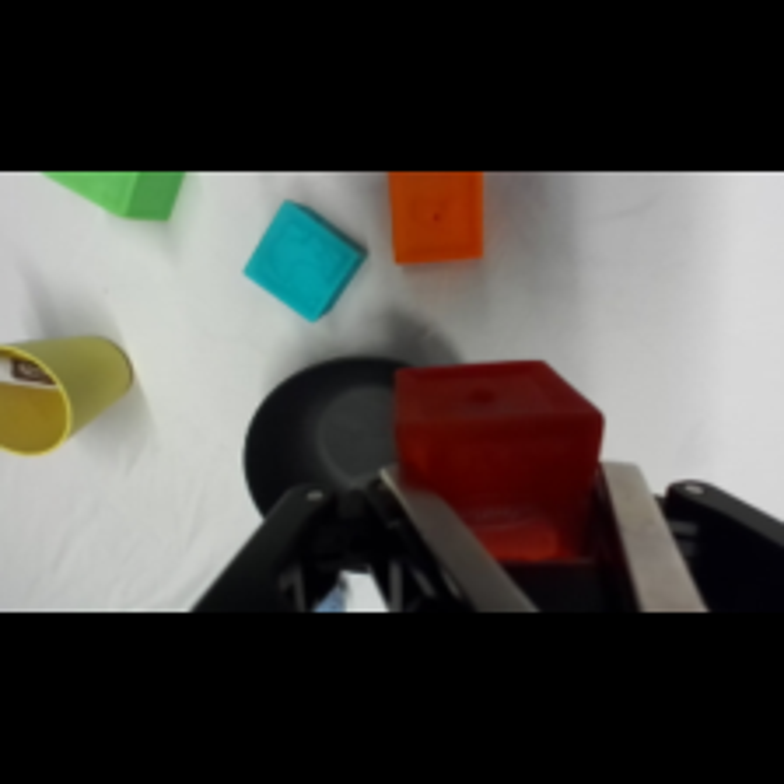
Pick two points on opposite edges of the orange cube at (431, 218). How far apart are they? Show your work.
Physical size ≈ 5.2 cm
Opposite edges: (393, 218), (481, 218)
Apparent size = 481 - 393 = 88 px
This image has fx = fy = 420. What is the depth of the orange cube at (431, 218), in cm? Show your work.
Distance from the camera = focal length · physical size / apparent size = 420 · 5.2 / 88 = 24.8 cm
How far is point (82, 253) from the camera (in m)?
0.322
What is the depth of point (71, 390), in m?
0.276
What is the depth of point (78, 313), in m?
0.337
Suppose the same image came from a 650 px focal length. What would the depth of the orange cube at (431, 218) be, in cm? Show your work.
Distance from the camera = focal length · physical size / apparent size = 650 · 5.2 / 88 = 38.4 cm
